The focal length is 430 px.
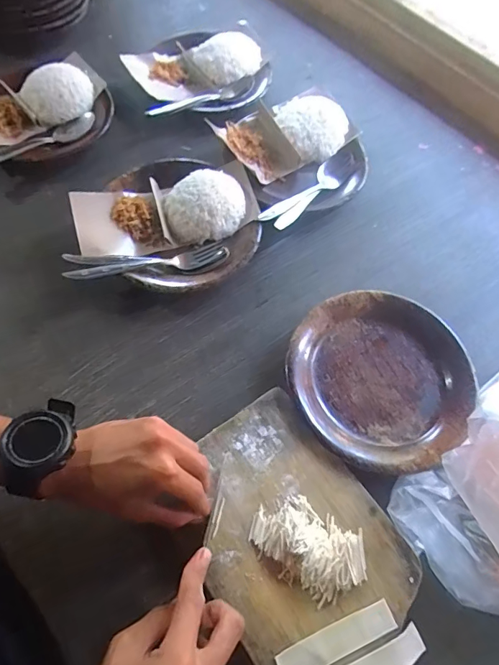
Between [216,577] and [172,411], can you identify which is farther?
[172,411]

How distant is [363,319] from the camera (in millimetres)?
477

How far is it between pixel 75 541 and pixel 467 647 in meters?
0.35

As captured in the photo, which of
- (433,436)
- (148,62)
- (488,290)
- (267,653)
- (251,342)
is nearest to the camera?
(267,653)

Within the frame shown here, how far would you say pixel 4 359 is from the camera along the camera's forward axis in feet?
1.48

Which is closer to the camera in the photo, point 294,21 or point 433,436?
point 433,436

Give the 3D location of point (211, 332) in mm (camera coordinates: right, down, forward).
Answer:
(-41, 0, 475)

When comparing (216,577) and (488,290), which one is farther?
(488,290)

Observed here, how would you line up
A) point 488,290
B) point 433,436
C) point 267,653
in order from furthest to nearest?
1. point 488,290
2. point 433,436
3. point 267,653

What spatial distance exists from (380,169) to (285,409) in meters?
0.38

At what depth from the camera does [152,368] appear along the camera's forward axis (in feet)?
1.49

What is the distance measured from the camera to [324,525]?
0.38 meters

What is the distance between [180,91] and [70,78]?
5.94 inches

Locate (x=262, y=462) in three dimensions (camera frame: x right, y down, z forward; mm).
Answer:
(12, 122, 405)

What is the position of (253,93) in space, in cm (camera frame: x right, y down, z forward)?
(0.6, -34.7, 62.9)

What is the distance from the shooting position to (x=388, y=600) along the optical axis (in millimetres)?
361

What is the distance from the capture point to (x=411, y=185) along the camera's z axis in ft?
1.96

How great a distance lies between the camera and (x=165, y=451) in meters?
0.32

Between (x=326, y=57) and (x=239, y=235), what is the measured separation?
1.416 ft

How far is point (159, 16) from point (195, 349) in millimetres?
647

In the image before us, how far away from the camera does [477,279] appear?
533mm

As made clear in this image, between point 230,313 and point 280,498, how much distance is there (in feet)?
0.67

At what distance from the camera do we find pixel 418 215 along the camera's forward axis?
0.58 metres
